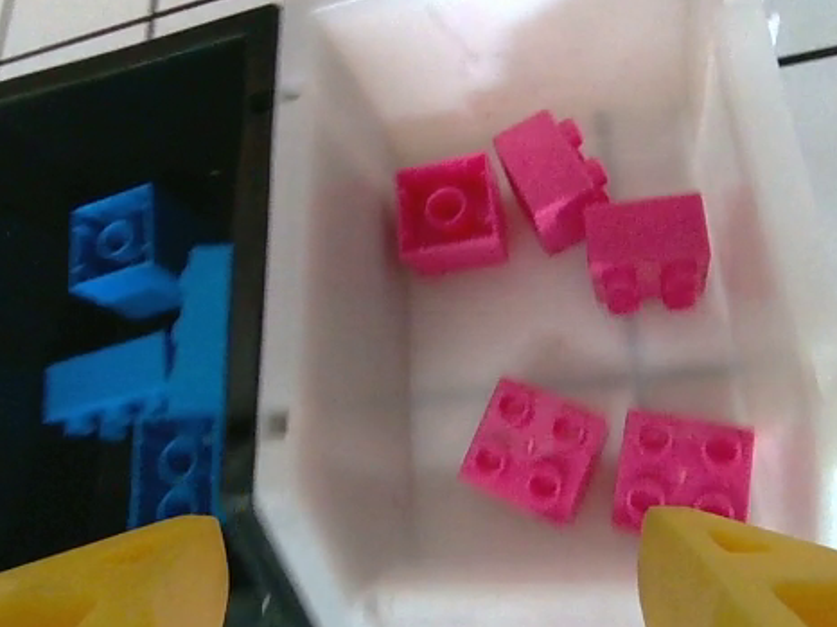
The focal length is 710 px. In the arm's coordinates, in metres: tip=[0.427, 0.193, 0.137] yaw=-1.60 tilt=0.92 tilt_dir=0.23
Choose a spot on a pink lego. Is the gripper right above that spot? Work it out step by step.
Pink lego: pixel (534, 451)
Spot straight below the gripper: (540, 571)
Gap right in the image: about -0.003 m
Gap up in the image: about 0.031 m
Image right, in the arm's axes = (cos(yaw), sin(yaw)) = (cos(-1.60), sin(-1.60)) = (-0.029, -1.000)
Image up, in the arm's axes = (-sin(yaw), cos(yaw)) = (1.000, -0.029)
Move = gap right * image right + gap up * image up = -0.003 * (-0.029, -1.000) + 0.031 * (1.000, -0.029) = (0.031, 0.002) m
New position = tip + move = (0.427, 0.193) + (0.031, 0.002) = (0.458, 0.195) m
Distance to move = sqrt(0.031^2 + 0.002^2) = 0.031 m
Lined up (within 0.02 m)? 0.031 >= 0.02, so no
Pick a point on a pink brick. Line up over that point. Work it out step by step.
Pink brick: pixel (678, 460)
Spot straight below the gripper: (540, 571)
Gap right in the image: about 0.034 m
Gap up in the image: about 0.026 m
Image right, in the arm's axes = (cos(yaw), sin(yaw)) = (cos(-1.60), sin(-1.60)) = (-0.029, -1.000)
Image up, in the arm's axes = (-sin(yaw), cos(yaw)) = (1.000, -0.029)
Move = gap right * image right + gap up * image up = 0.034 * (-0.029, -1.000) + 0.026 * (1.000, -0.029) = (0.025, -0.035) m
New position = tip + move = (0.427, 0.193) + (0.025, -0.035) = (0.452, 0.158) m
Distance to move = sqrt(0.025^2 + (-0.035)^2) = 0.043 m
Lined up before moving (within 0.02 m)? 0.043 >= 0.02, so no
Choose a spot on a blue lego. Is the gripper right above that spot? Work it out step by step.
Blue lego: pixel (132, 238)
Spot straight below the gripper: (540, 571)
Gap right in the image: about -0.128 m
Gap up in the image: about 0.108 m
Image right, in the arm's axes = (cos(yaw), sin(yaw)) = (cos(-1.60), sin(-1.60)) = (-0.029, -1.000)
Image up, in the arm's axes = (-sin(yaw), cos(yaw)) = (1.000, -0.029)
Move = gap right * image right + gap up * image up = -0.128 * (-0.029, -1.000) + 0.108 * (1.000, -0.029) = (0.112, 0.125) m
New position = tip + move = (0.427, 0.193) + (0.112, 0.125) = (0.539, 0.318) m
Distance to move = sqrt(0.112^2 + 0.125^2) = 0.168 m
Lined up (within 0.02 m)? 0.168 >= 0.02, so no
